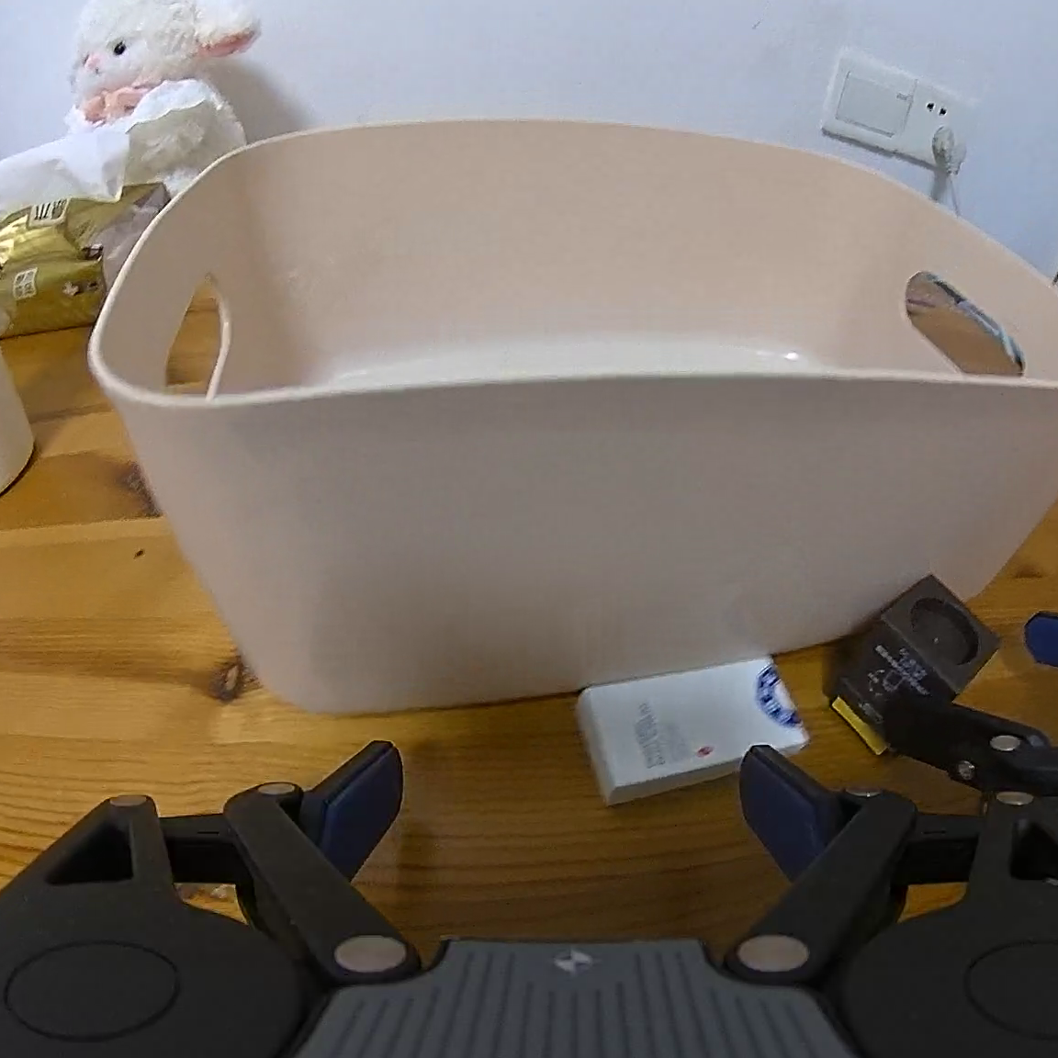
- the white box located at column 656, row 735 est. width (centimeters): 3.1
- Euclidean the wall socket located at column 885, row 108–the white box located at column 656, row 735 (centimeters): 64.2
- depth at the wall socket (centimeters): 48.2
